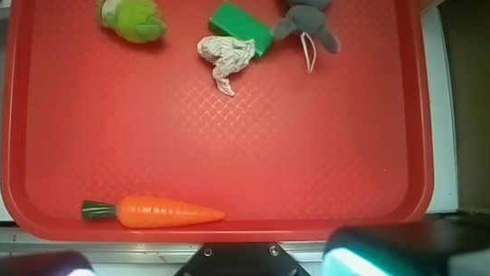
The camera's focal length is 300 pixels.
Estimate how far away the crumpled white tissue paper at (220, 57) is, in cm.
27.0
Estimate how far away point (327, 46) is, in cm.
25.6
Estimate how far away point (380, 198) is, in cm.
28.7
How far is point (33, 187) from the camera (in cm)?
27.6
